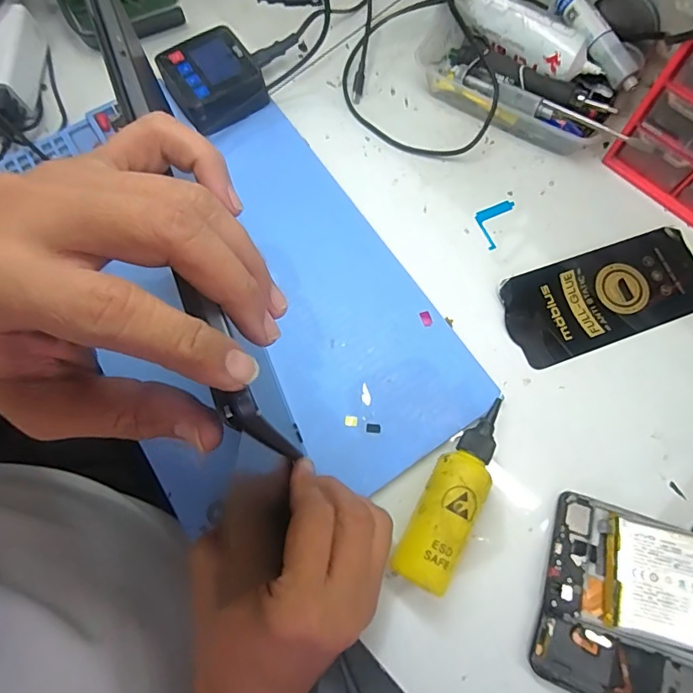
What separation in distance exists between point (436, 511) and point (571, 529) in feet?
0.298

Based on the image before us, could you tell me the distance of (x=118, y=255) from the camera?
0.155m

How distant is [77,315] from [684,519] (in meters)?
0.359

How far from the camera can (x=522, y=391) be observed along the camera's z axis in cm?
33.9

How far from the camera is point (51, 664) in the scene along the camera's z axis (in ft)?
0.822

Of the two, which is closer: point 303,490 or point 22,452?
point 303,490

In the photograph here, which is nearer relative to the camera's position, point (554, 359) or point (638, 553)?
point (638, 553)

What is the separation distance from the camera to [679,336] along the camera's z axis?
1.132ft

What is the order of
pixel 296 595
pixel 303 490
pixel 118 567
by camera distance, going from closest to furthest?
pixel 296 595
pixel 303 490
pixel 118 567

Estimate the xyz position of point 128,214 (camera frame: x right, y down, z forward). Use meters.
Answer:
(-0.066, -0.041, 0.150)

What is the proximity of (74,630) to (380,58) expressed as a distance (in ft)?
1.573

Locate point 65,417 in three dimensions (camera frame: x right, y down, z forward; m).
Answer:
(-0.098, 0.025, 0.176)

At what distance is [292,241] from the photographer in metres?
0.372

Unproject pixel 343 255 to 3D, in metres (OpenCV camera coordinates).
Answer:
(-0.002, -0.069, 0.365)

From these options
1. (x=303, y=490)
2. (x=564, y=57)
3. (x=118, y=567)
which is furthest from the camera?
(x=564, y=57)

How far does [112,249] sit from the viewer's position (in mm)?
153

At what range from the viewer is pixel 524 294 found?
35.5cm

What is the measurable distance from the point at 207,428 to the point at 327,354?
176 millimetres

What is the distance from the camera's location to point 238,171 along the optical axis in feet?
1.294

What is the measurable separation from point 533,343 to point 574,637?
7.28 inches

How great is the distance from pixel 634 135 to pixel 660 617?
0.330 metres

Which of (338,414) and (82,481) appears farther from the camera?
(82,481)

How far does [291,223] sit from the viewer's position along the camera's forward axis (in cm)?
37.6
